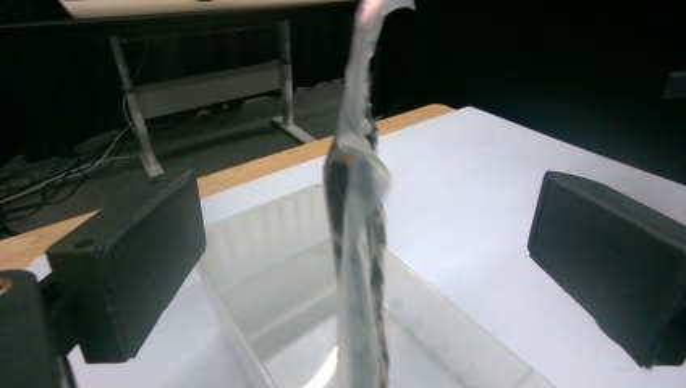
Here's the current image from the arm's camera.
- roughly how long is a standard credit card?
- About 8.6 cm.
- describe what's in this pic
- A thin, shiny wrapped item stands upright between two black gripper jaws, with a clear plastic bin behind it on a white-covered table and another desk in the dark background.
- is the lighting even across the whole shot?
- No, the tabletop is bright while the background is very dark.
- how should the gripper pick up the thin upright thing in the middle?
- Close the jaws gently on its two flat sides, since it looks thin and flexible.
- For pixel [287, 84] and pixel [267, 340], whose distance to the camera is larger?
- pixel [287, 84]
